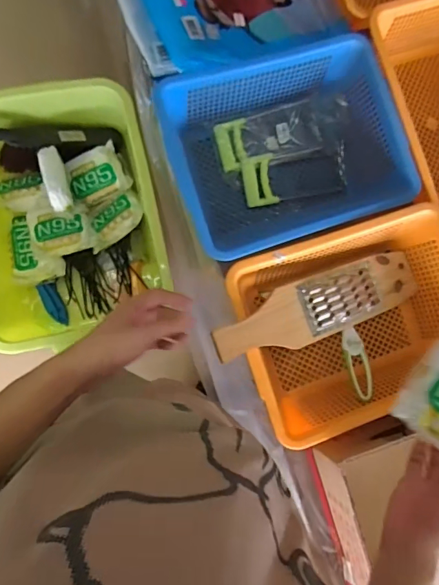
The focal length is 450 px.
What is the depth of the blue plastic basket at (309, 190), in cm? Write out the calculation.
Endpoints: (174, 178), (395, 105)
Actual size ≈ 38.7 cm
Apparent size = √((395 - 174)² + (178 - 105)²) = 233 px
Distance from the camera = focal length × actual size / apparent size = 450 × 38.7 / 233 = 74.7 cm
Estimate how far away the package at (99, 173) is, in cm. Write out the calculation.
Endpoints: (70, 188), (122, 163)
Actual size ≈ 12.7 cm
Apparent size = √((122 - 70)² + (188 - 163)²) = 58 px
Distance from the camera = focal length × actual size / apparent size = 450 × 12.7 / 58 = 98.5 cm
